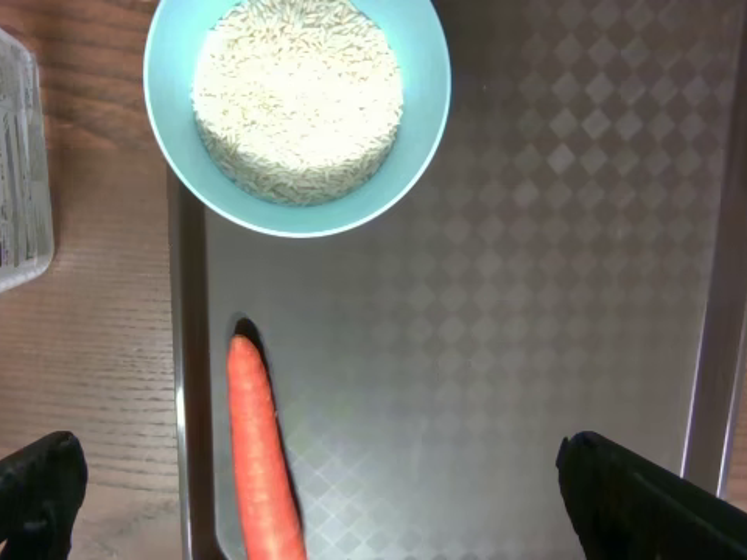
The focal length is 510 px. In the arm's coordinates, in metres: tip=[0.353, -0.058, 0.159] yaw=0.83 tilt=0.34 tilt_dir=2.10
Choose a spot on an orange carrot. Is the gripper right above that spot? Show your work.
Orange carrot: at (268, 514)
Going straight down, the gripper lands at: (290, 302)
Error right in the picture ≈ -0.012 m
Error up in the picture ≈ -0.103 m
Picture right, in the arm's axes = (cos(yaw), sin(yaw)) = (cos(0.83), sin(0.83)) = (0.675, 0.738)
Picture up, in the arm's axes = (-sin(yaw), cos(yaw)) = (-0.738, 0.675)
Move = error right × picture right + error up × picture up = -0.012 × (0.675, 0.738) + (-0.103) × (-0.738, 0.675) = (0.068, -0.078) m
Target = tip + move = (0.353, -0.058) + (0.068, -0.078) = (0.421, -0.136) m
Length of the move = √(0.068² + (-0.078)²) = 0.103 m
Lined up (within 0.02 m)? 0.103 ≥ 0.02, so no
